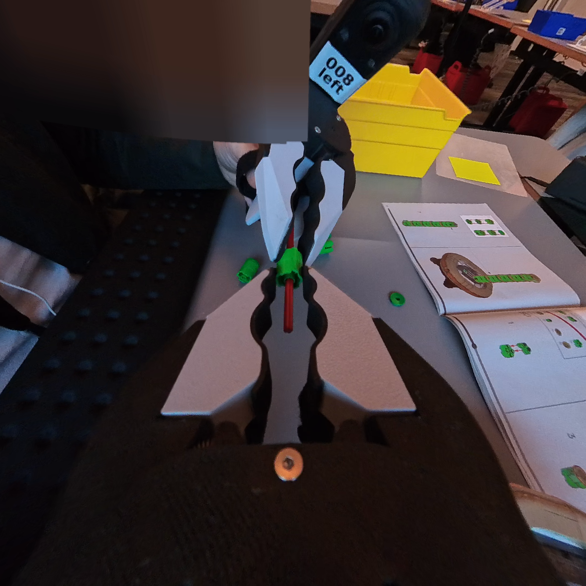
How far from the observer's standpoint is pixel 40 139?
20.0 centimetres

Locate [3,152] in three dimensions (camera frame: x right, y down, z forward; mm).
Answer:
(-200, -97, 170)

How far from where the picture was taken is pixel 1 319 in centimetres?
17.1

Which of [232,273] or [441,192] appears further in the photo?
[441,192]

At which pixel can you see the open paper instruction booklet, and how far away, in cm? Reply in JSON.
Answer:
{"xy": [475, 269], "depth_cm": 30.1}

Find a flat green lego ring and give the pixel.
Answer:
(397, 298)

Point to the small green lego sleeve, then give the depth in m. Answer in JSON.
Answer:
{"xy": [287, 265], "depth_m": 0.141}

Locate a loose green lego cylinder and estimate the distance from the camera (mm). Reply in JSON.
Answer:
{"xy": [247, 269], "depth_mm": 252}

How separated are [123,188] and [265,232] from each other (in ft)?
0.92

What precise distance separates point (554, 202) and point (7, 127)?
696 mm

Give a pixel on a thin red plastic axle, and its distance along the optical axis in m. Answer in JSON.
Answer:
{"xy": [287, 304], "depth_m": 0.132}

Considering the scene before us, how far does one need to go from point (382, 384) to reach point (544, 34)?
3.05 meters

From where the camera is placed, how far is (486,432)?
19.6cm

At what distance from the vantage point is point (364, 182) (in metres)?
0.40

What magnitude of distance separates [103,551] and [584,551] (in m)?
0.22

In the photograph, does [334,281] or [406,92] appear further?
[406,92]

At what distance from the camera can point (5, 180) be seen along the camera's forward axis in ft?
0.56

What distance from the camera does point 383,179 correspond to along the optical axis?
41.0cm

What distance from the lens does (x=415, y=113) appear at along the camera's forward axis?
13.21 inches

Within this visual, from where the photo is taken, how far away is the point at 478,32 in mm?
2289

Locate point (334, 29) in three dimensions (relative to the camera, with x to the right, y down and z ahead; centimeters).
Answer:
(2.7, -17.2, 16.1)

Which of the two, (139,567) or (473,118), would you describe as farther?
(473,118)
